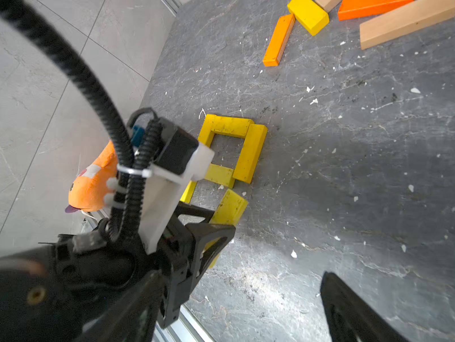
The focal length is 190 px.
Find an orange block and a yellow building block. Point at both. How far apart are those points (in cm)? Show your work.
Orange block: at (285, 24), depth ≈ 34.2 cm
Yellow building block: at (254, 139), depth ≈ 30.9 cm
Difference in the image plane ≈ 20.6 cm
Depth difference = 34.2 - 30.9 = 3.3 cm
Total distance = √(difference in the image plane² + depth difference²) = √(20.6² + 3.3²) = 20.9 cm
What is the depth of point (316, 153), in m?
0.261
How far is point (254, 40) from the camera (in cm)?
40.0
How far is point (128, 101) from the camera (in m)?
0.668
